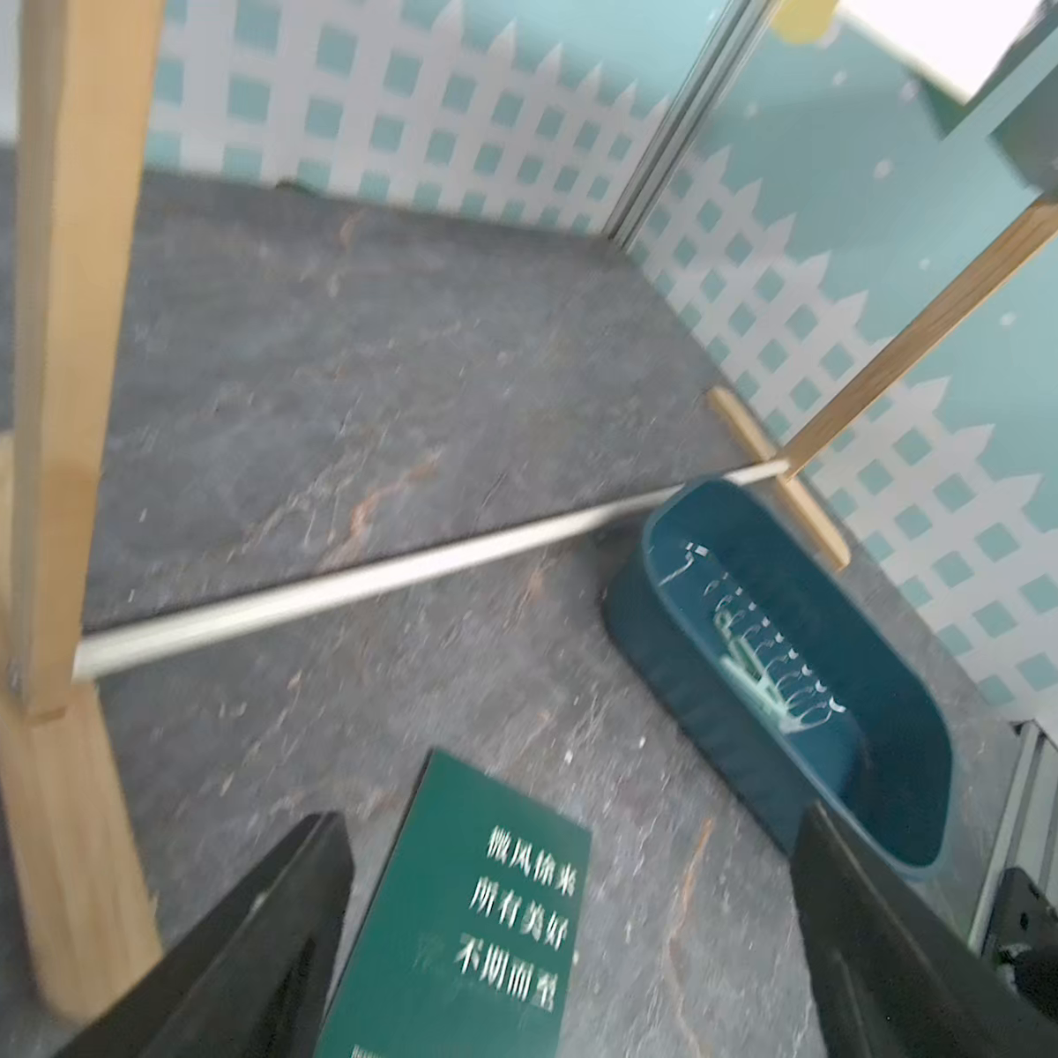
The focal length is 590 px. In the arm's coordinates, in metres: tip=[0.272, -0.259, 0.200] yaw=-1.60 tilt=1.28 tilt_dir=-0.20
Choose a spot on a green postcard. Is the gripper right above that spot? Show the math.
Green postcard: at (455, 982)
Spot straight below the gripper: (311, 999)
Gap right in the image: about 0.054 m
Gap up in the image: about 0.008 m
Image right, in the arm's axes = (cos(yaw), sin(yaw)) = (cos(-1.60), sin(-1.60)) = (-0.029, -1.000)
Image up, in the arm's axes = (-sin(yaw), cos(yaw)) = (1.000, -0.029)
Move = gap right * image right + gap up * image up = 0.054 * (-0.029, -1.000) + 0.008 * (1.000, -0.029) = (0.006, -0.054) m
Target = tip + move = (0.272, -0.259) + (0.006, -0.054) = (0.278, -0.313) m
Length of the move = sqrt(0.006^2 + (-0.054)^2) = 0.054 m
Lined up (within 0.02 m)? 0.054 >= 0.02, so no
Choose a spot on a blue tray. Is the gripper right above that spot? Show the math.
Blue tray: at (784, 685)
Spot straight below the gripper: (311, 999)
Gap right in the image: about 0.285 m
Gap up in the image: about 0.186 m
Image right, in the arm's axes = (cos(yaw), sin(yaw)) = (cos(-1.60), sin(-1.60)) = (-0.029, -1.000)
Image up, in the arm's axes = (-sin(yaw), cos(yaw)) = (1.000, -0.029)
Move = gap right * image right + gap up * image up = 0.285 * (-0.029, -1.000) + 0.186 * (1.000, -0.029) = (0.178, -0.290) m
Target = tip + move = (0.272, -0.259) + (0.178, -0.290) = (0.450, -0.549) m
Length of the move = sqrt(0.178^2 + (-0.290)^2) = 0.340 m
Lined up (within 0.02 m)? 0.340 >= 0.02, so no
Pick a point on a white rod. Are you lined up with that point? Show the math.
White rod: at (120, 648)
Spot straight below the gripper: (311, 999)
Gap right in the image: about -0.105 m
Gap up in the image: about 0.098 m
Image right, in the arm's axes = (cos(yaw), sin(yaw)) = (cos(-1.60), sin(-1.60)) = (-0.029, -1.000)
Image up, in the arm's axes = (-sin(yaw), cos(yaw)) = (1.000, -0.029)
Move = gap right * image right + gap up * image up = -0.105 * (-0.029, -1.000) + 0.098 * (1.000, -0.029) = (0.101, 0.102) m
Target = tip + move = (0.272, -0.259) + (0.101, 0.102) = (0.373, -0.157) m
Length of the move = sqrt(0.101^2 + 0.102^2) = 0.144 m
Lined up (within 0.02 m)? 0.144 >= 0.02, so no
